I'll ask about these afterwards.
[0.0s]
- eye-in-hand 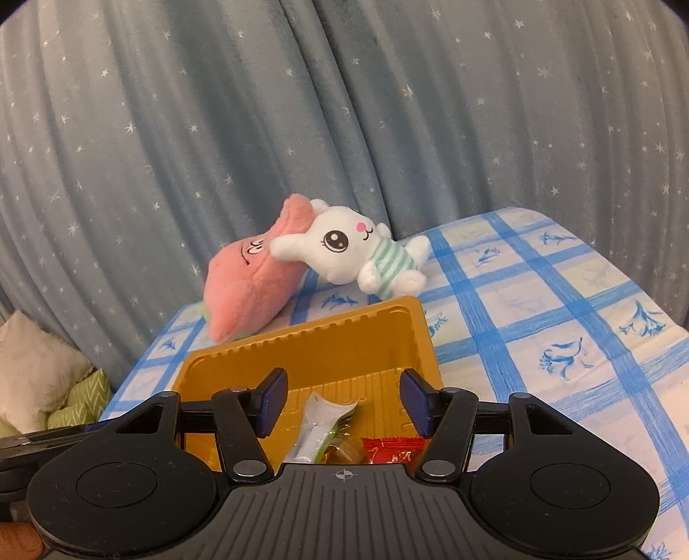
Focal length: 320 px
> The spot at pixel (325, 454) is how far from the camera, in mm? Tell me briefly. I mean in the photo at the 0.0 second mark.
About 239 millimeters from the camera.
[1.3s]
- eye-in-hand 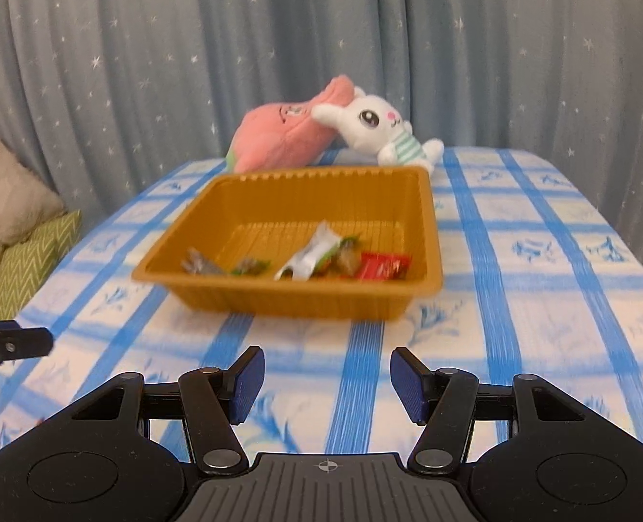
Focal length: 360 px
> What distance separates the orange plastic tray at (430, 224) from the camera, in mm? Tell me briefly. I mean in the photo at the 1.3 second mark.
Estimated at 304 millimeters.
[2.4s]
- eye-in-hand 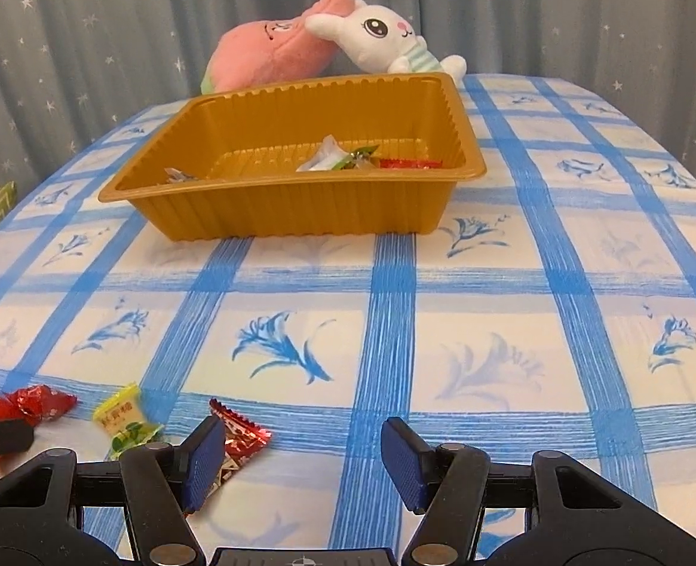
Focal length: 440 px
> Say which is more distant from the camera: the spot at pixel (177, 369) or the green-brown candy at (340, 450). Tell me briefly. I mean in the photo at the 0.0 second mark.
That's the spot at pixel (177, 369).
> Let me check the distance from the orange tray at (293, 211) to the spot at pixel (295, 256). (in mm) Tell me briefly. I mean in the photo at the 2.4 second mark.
31 millimeters or so.
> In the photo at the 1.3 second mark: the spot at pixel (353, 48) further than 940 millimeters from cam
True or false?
false
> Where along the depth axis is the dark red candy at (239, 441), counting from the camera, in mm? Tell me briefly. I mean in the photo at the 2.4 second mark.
The camera is 184 millimeters from the dark red candy at (239, 441).
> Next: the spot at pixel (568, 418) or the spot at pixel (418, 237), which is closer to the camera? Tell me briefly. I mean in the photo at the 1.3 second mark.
The nearer one is the spot at pixel (568, 418).
